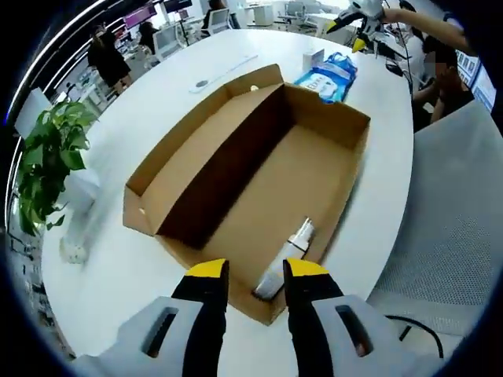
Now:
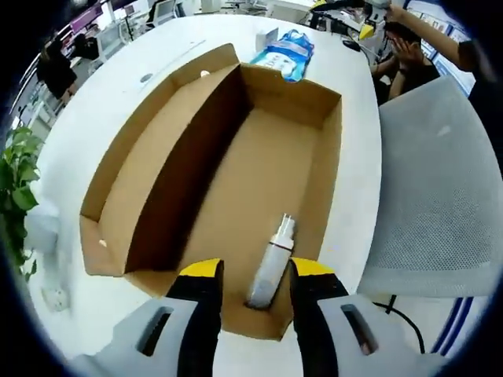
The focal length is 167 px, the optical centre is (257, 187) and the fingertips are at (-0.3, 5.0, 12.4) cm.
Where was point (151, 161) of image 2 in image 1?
[198, 157]
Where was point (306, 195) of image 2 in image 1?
[329, 206]
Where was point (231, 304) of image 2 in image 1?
[241, 292]
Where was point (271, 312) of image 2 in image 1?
[274, 303]
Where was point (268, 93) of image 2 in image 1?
[309, 112]
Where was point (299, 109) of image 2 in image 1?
[334, 129]
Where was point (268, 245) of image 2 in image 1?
[285, 242]
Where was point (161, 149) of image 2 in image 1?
[207, 148]
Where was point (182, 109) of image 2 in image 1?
[231, 118]
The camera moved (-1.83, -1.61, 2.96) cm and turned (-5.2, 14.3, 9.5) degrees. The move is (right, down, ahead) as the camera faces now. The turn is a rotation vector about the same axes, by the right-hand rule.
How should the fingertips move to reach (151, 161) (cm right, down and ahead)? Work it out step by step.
Same point in image 1: (198, 157)
Lens distortion: too large to triangulate
Depth: about 15.1 cm
Right of the camera: about -11.3 cm
Down from the camera: about -2.8 cm
Offset = (right, down, depth) - fingertips = (-11.3, -2.8, 15.1) - (-0.3, 5.0, 12.4) = (-11.0, -7.8, 2.7) cm
Would the fingertips close on that exact spot? no
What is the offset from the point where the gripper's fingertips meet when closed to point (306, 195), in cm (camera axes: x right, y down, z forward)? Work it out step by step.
Same point in image 1: (329, 206)
Lens distortion: too large to triangulate
Depth: about 22.3 cm
Right of the camera: about 6.8 cm
Down from the camera: about 1.2 cm
Offset = (right, down, depth) - fingertips = (6.8, 1.2, 22.3) - (-0.3, 5.0, 12.4) = (7.1, -3.8, 9.9) cm
Would the fingertips close on that exact spot? no
